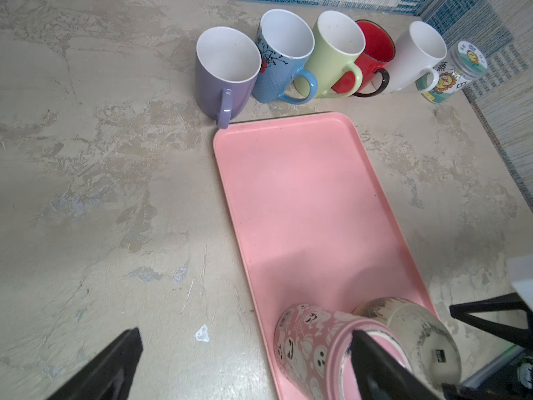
Prompt: If this photo were rotated 180 degrees, which side of the purple mug seen at (228, 54) would the green mug seen at (338, 34) be on: right or left?
Response: left

Prompt: If the camera's near clipping plane were pushed steadily outward, which of the purple mug seen at (228, 54) or the pink ghost-print mug seen at (312, 338) would get clipped first?
Response: the pink ghost-print mug

Prompt: If pixel size alone were used to judge real size, would that method overestimate or underestimate the purple mug seen at (228, 54) relative to the pink ghost-print mug seen at (312, 338)?
Response: underestimate

Prompt: To guide a person at the camera from the purple mug seen at (228, 54) to the green mug seen at (338, 34), do I say go left or right?
Response: right

